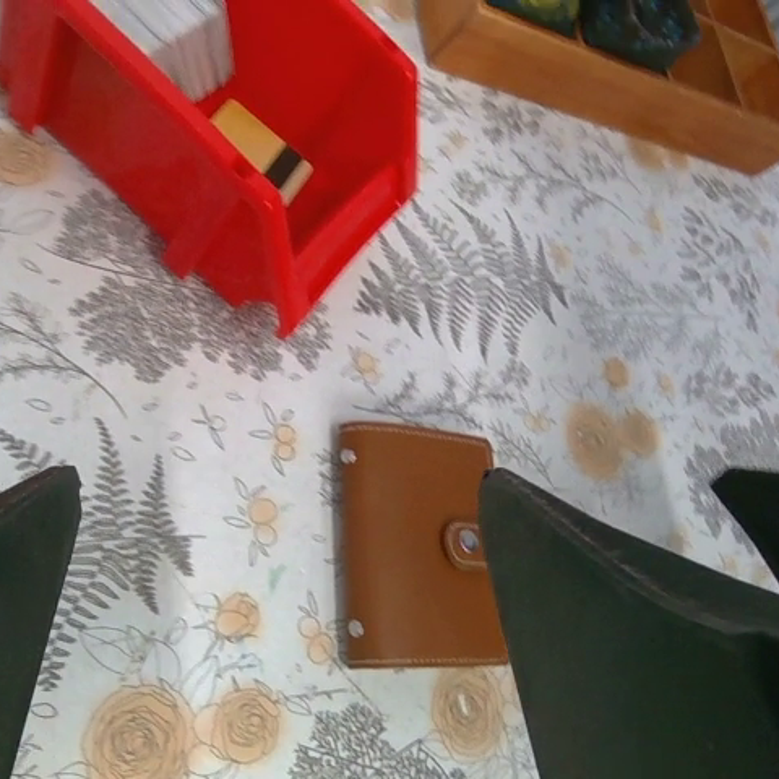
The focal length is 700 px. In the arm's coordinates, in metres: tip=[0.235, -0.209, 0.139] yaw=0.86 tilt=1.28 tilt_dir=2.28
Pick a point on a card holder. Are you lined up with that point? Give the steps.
Card holder: pixel (417, 585)
Spot straight below the gripper: (130, 563)
Offset right in the image ~ 0.118 m
Offset up in the image ~ -0.004 m
Image right, in the arm's axes = (cos(yaw), sin(yaw)) = (cos(0.86), sin(0.86)) = (0.652, 0.758)
Image up, in the arm's axes = (-sin(yaw), cos(yaw)) = (-0.758, 0.652)
Move = offset right * image right + offset up * image up = 0.118 * (0.652, 0.758) + (-0.004) * (-0.758, 0.652) = (0.080, 0.087) m
Target = tip + move = (0.235, -0.209) + (0.080, 0.087) = (0.315, -0.122) m
Length of the move = sqrt(0.080**2 + 0.087**2) = 0.118 m
Lined up (within 0.02 m)? 0.118 >= 0.02, so no
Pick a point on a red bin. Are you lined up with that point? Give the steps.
Red bin: pixel (323, 80)
Spot straight below the gripper: (130, 563)
Offset right in the image ~ 0.060 m
Offset up in the image ~ 0.220 m
Image right, in the arm's axes = (cos(yaw), sin(yaw)) = (cos(0.86), sin(0.86)) = (0.652, 0.758)
Image up, in the arm's axes = (-sin(yaw), cos(yaw)) = (-0.758, 0.652)
Move = offset right * image right + offset up * image up = 0.060 * (0.652, 0.758) + 0.220 * (-0.758, 0.652) = (-0.128, 0.189) m
Target = tip + move = (0.235, -0.209) + (-0.128, 0.189) = (0.107, -0.020) m
Length of the move = sqrt((-0.128)**2 + 0.189**2) = 0.228 m
Lined up (within 0.02 m)? 0.228 >= 0.02, so no
